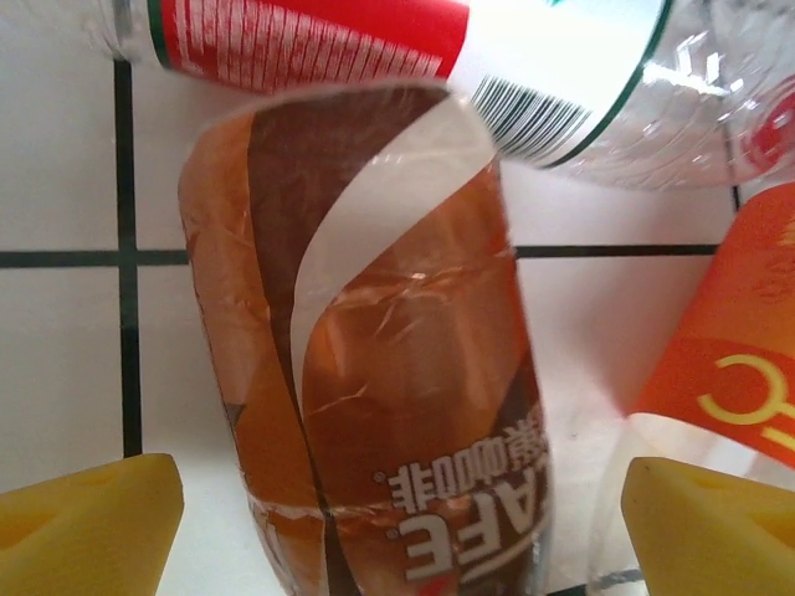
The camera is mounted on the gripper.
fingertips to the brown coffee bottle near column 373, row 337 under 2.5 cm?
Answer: nope
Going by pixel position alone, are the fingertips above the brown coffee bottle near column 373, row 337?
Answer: nope
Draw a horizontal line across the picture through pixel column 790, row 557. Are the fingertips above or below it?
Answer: above
